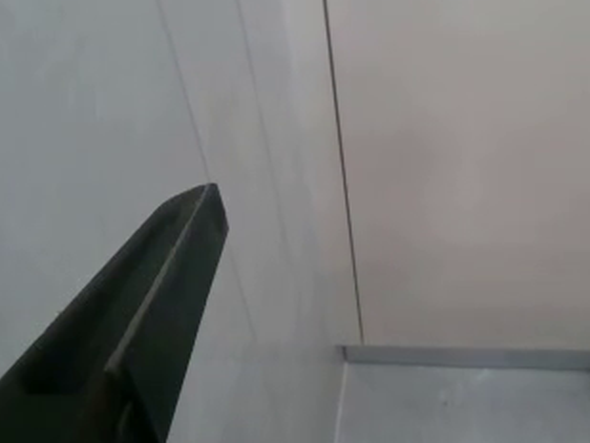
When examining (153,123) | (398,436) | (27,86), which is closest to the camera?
(27,86)

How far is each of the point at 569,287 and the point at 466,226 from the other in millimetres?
149

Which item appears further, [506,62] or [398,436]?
[398,436]

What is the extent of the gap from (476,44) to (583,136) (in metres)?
0.135

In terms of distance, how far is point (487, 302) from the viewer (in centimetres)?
68.6

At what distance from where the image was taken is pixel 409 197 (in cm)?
60.7

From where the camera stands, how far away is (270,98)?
17.81 inches

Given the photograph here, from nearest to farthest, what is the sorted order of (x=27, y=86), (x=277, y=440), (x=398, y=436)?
1. (x=27, y=86)
2. (x=277, y=440)
3. (x=398, y=436)

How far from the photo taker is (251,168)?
40.4 centimetres

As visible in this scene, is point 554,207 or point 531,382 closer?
point 554,207

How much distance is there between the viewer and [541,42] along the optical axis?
480 millimetres

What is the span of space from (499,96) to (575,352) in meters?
0.451

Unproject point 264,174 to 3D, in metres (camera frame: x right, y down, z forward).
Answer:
(-0.018, -0.032, 0.435)

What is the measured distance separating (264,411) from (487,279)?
324 mm

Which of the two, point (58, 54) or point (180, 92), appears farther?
point (180, 92)

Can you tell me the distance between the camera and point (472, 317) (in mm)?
709

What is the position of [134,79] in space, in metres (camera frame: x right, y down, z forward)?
(-0.059, -0.054, 0.252)

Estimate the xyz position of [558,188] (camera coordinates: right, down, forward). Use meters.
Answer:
(0.256, -0.033, 0.567)

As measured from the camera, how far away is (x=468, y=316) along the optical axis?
2.320ft

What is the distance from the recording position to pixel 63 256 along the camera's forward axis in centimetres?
21.2

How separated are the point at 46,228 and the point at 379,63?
374 millimetres

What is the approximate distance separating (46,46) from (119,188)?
0.193 ft

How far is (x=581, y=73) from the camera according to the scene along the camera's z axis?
19.28 inches
